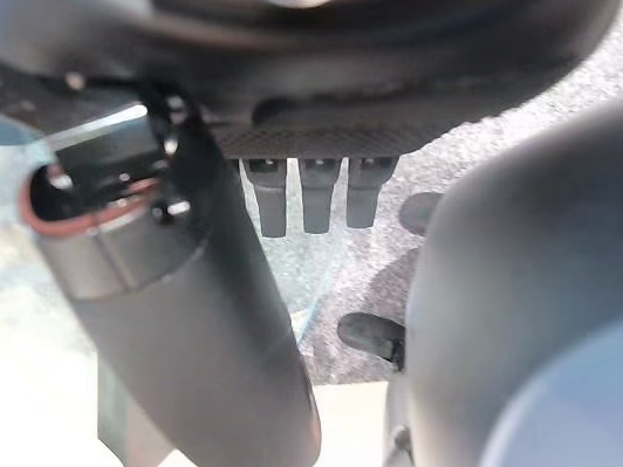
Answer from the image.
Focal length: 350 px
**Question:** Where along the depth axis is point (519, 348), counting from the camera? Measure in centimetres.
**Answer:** 11.6

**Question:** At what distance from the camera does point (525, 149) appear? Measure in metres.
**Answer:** 0.113

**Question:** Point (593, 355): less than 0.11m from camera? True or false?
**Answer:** True

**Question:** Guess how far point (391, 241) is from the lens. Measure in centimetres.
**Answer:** 62.1

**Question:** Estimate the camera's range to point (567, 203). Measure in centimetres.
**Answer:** 10.0

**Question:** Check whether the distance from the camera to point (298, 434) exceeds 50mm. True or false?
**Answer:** True

